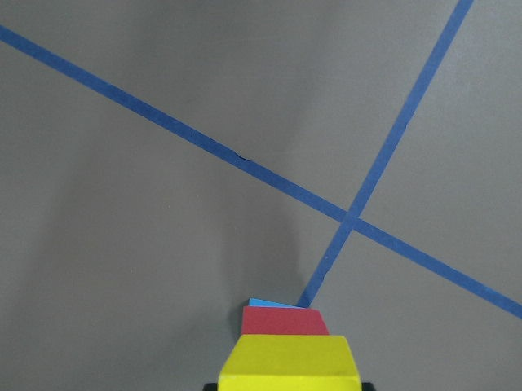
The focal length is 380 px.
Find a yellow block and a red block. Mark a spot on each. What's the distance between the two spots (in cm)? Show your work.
Yellow block: at (263, 362), depth ≈ 14.6 cm
Red block: at (259, 319), depth ≈ 21.6 cm
Offset across the image ≈ 0.6 cm
Depth offset = 21.6 - 14.6 = 7.0 cm
Straight-line distance = sqrt(offset across the image^2 + depth offset^2) = sqrt(0.6^2 + 7.0^2) = 7.0 cm
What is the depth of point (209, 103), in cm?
28.4
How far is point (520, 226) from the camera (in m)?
0.298
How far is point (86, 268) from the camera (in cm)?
29.2
